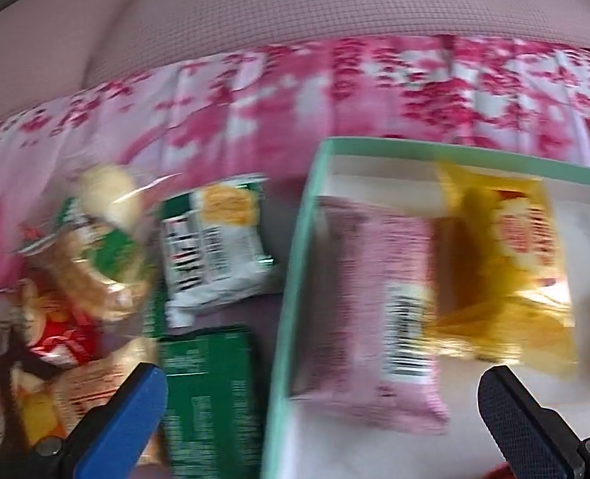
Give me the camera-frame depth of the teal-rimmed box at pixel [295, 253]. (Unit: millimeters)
171
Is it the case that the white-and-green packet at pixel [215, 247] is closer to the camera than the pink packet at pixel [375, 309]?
no
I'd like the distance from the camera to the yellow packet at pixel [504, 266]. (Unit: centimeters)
13.4
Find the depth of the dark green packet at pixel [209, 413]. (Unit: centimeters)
14.5
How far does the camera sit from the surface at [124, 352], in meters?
0.159
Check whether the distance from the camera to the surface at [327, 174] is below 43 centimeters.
yes
